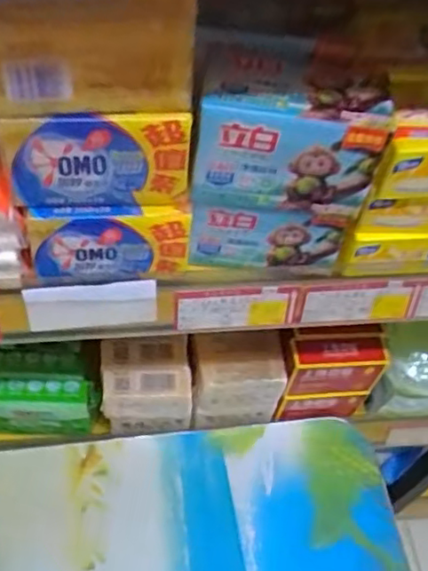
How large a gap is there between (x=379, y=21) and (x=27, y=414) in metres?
0.459

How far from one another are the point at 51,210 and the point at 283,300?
0.606 feet

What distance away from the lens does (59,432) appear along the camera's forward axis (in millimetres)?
658

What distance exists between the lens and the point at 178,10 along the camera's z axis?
0.325m

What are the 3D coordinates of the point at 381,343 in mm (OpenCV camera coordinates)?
(168, 60, 641)

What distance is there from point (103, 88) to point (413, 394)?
0.498m

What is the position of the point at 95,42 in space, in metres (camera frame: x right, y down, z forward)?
(-0.059, -0.118, 0.330)

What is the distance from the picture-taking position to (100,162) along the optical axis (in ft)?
1.250

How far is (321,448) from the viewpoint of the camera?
2.181 feet

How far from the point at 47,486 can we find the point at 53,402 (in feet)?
0.283

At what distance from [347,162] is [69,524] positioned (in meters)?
0.427

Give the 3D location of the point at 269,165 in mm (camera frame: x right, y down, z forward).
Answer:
(33, -70, 397)

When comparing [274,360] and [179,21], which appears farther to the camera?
[274,360]

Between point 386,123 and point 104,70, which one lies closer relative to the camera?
point 104,70

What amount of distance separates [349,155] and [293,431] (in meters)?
0.371

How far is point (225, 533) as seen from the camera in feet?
1.969

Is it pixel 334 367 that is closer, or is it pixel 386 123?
pixel 386 123

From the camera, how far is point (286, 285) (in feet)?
1.566

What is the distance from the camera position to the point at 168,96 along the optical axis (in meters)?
0.358

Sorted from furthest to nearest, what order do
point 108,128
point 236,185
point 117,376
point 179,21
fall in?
point 117,376 > point 236,185 > point 108,128 > point 179,21

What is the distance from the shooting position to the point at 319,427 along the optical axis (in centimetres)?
68.5

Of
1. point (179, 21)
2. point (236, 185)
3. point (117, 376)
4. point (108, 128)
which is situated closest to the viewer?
point (179, 21)

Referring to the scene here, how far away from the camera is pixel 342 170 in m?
0.394
